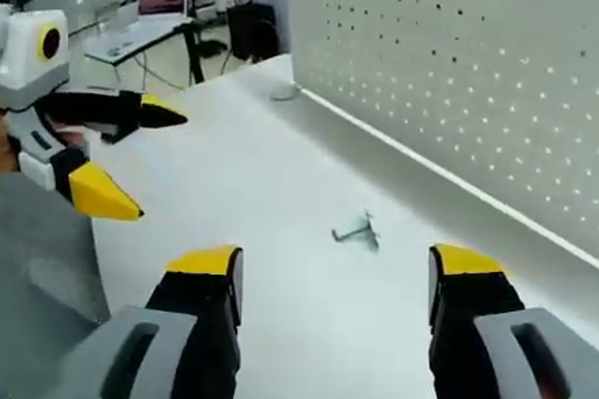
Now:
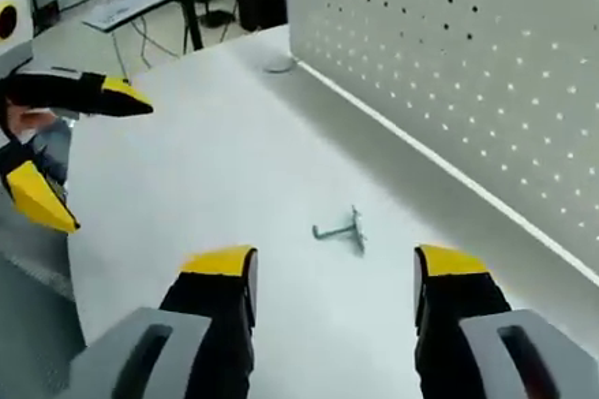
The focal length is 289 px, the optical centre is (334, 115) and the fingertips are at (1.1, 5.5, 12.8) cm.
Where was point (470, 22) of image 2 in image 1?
[454, 47]
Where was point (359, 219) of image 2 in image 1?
[371, 220]
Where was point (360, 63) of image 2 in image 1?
[360, 88]
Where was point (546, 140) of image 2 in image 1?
[526, 140]
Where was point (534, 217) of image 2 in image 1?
[523, 208]
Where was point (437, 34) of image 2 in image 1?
[426, 59]
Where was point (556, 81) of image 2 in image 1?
[533, 90]
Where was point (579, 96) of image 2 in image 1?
[556, 101]
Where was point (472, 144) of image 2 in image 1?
[463, 150]
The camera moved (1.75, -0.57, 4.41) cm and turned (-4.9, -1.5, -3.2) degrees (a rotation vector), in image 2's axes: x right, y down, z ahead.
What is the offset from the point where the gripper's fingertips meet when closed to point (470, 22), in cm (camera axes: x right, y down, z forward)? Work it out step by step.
Same point in image 1: (454, 47)
Lens distortion: too large to triangulate
Depth ≈ 22.1 cm
Right of the camera ≈ 11.7 cm
Down from the camera ≈ -8.1 cm
Offset = (right, down, depth) - fingertips = (11.7, -8.1, 22.1) - (1.1, 5.5, 12.8) = (10.6, -13.6, 9.3) cm
If I closed now, would that point be between the fingertips? no
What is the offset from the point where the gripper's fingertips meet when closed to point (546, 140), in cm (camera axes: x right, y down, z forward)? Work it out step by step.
Same point in image 1: (526, 140)
Lens distortion: too large to triangulate
Depth ≈ 19.7 cm
Right of the camera ≈ 18.0 cm
Down from the camera ≈ 2.1 cm
Offset = (right, down, depth) - fingertips = (18.0, 2.1, 19.7) - (1.1, 5.5, 12.8) = (16.9, -3.4, 6.9) cm
If I closed now, would that point be between the fingertips? no
